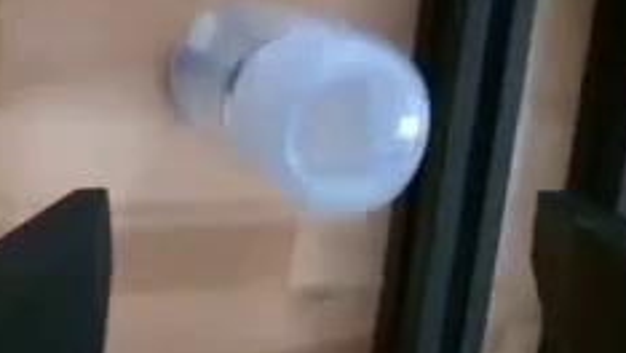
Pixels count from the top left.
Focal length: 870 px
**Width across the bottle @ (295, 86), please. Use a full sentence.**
To fit around the bottle @ (295, 86), the fingers should spread 3.0 centimeters.

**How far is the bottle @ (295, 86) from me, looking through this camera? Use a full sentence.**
The bottle @ (295, 86) lies at roughly 14.6 centimeters from the camera.

